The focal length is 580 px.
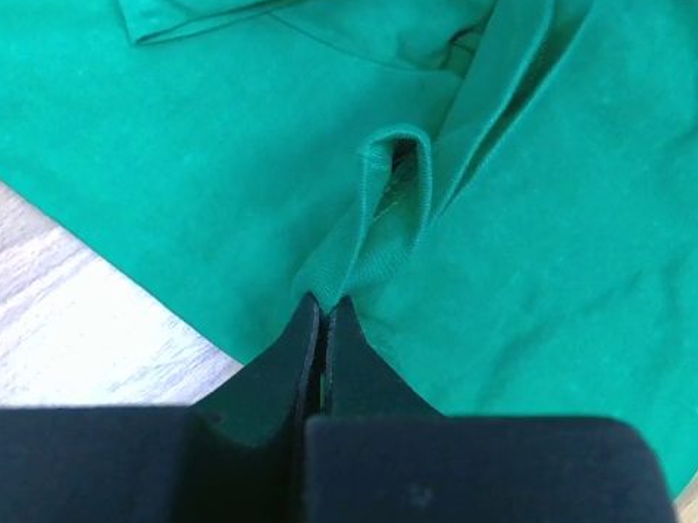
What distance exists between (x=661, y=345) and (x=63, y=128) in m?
0.22

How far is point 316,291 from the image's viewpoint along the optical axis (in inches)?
5.62

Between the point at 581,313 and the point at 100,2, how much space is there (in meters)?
0.20

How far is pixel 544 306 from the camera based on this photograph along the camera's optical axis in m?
0.20

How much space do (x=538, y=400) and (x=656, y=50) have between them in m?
0.13

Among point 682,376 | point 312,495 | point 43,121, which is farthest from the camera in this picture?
point 682,376

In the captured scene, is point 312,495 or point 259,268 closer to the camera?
point 312,495

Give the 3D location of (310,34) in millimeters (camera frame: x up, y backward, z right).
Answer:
(78, -193, -13)

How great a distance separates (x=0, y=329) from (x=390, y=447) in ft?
0.68

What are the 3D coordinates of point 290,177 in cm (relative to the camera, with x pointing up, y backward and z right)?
(2.9, -19.4, -2.0)

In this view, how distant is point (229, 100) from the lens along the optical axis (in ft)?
0.64

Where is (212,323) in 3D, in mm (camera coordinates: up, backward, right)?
(-21, -200, -47)

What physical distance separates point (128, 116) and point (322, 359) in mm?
129

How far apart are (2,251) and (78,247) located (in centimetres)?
2.5

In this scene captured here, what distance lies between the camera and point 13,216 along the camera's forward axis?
19.7 centimetres

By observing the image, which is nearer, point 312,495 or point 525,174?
point 312,495

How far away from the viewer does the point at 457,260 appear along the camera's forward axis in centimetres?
19.8

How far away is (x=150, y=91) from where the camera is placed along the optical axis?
0.19 m

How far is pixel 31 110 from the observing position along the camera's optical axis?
0.614 feet

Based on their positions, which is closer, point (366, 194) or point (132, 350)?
point (366, 194)

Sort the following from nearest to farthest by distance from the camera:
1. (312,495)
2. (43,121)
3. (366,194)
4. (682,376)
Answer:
1. (312,495)
2. (366,194)
3. (43,121)
4. (682,376)

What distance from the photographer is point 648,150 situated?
203 mm

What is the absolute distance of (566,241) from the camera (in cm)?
20.3
